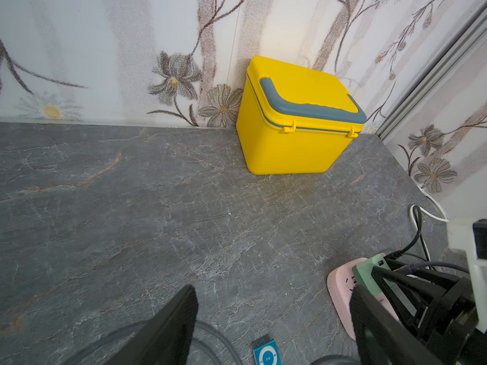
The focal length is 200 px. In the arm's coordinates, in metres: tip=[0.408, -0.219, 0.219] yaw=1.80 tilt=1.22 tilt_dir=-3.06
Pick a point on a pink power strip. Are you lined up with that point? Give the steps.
Pink power strip: at (341, 284)
Going straight down, the gripper lands at: (207, 342)
Gap right in the picture ~ 0.181 m
Gap up in the picture ~ 0.069 m
Picture right, in the arm's axes = (cos(yaw), sin(yaw)) = (cos(1.80), sin(1.80)) = (-0.227, 0.974)
Picture up, in the arm's axes = (-sin(yaw), cos(yaw)) = (-0.974, -0.227)
Move = gap right * picture right + gap up * picture up = 0.181 * (-0.227, 0.974) + 0.069 * (-0.974, -0.227) = (-0.108, 0.161) m
Target = tip + move = (0.408, -0.219) + (-0.108, 0.161) = (0.300, -0.058) m
Distance to move = sqrt((-0.108)**2 + 0.161**2) = 0.194 m
Lined up (within 0.02 m)? 0.194 >= 0.02, so no
